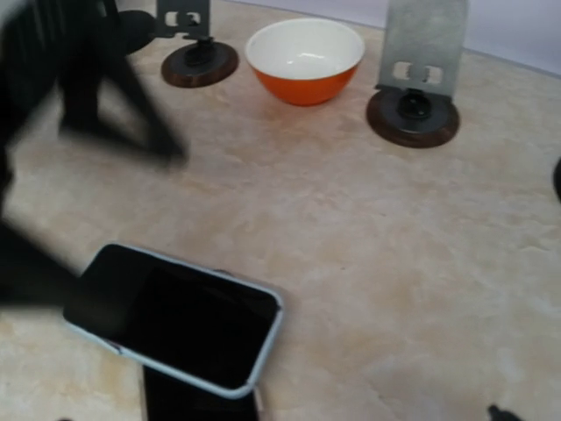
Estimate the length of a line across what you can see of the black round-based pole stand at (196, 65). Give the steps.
Real span ~ 9.1 cm
Opposite edges: (164, 79), (234, 50)
Apparent span = sqrt((234 - 164)**2 + (79 - 50)**2) = 76 px
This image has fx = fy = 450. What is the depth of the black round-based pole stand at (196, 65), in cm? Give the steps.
Depth = focal length * real span / apparent span = 450 * 9.1 / 76 = 53.9 cm
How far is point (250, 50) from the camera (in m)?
0.434
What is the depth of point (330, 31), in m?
0.454
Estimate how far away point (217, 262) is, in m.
0.341
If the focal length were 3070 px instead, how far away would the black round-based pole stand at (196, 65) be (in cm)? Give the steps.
Depth = focal length * real span / apparent span = 3070 * 9.1 / 76 = 367.6 cm
